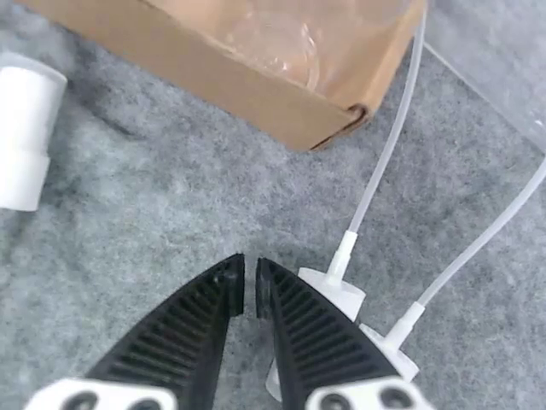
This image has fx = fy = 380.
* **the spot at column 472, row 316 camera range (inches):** 5.9
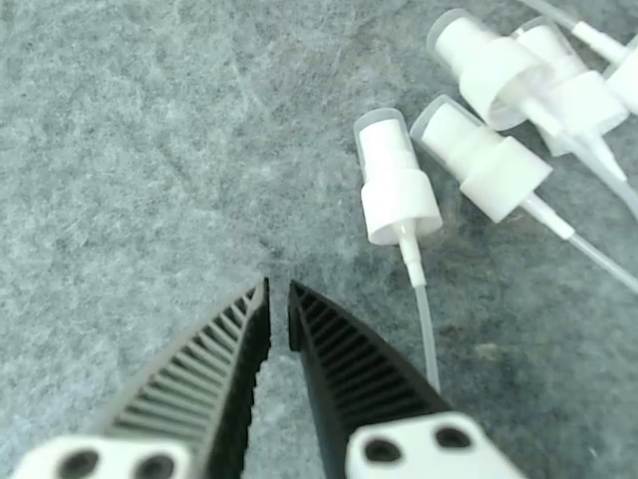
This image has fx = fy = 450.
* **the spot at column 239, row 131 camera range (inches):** 6.1
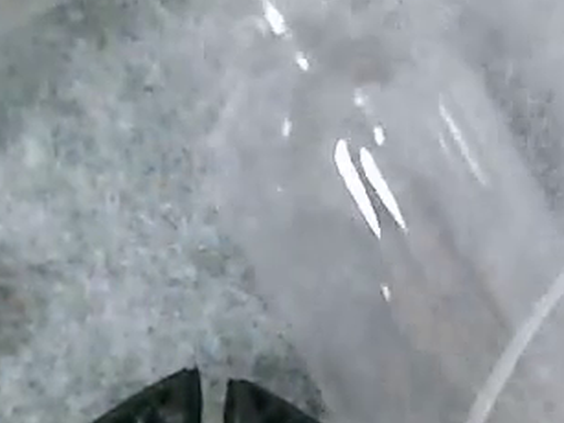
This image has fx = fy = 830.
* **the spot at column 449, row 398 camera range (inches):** 5.8
